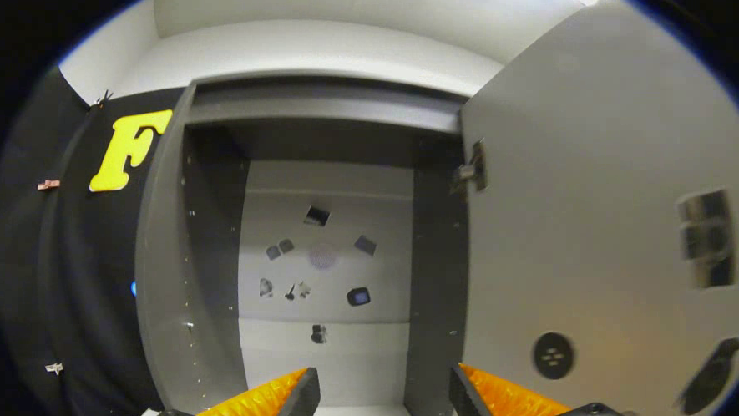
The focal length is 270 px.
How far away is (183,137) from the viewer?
0.959ft

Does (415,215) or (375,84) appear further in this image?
(415,215)

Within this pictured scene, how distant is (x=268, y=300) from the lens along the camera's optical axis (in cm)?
48.0

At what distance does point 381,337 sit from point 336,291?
0.457 ft

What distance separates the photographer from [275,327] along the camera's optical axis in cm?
46.4

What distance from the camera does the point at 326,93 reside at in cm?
34.0

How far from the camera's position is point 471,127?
31.7cm

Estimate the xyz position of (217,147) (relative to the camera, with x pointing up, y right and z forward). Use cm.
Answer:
(12.5, -24.9, 39.6)

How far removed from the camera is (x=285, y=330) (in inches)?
18.31

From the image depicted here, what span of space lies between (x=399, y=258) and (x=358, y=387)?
329 mm

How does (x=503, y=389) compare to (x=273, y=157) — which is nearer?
(x=503, y=389)

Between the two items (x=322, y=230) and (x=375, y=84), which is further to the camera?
(x=322, y=230)

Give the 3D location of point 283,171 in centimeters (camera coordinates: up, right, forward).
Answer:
(9.2, -17.9, 55.4)

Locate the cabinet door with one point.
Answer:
(596, 219)

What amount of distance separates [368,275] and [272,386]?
43.7cm

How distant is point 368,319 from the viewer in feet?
1.64

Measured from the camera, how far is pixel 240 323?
0.45 meters

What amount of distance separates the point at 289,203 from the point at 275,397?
0.48 meters
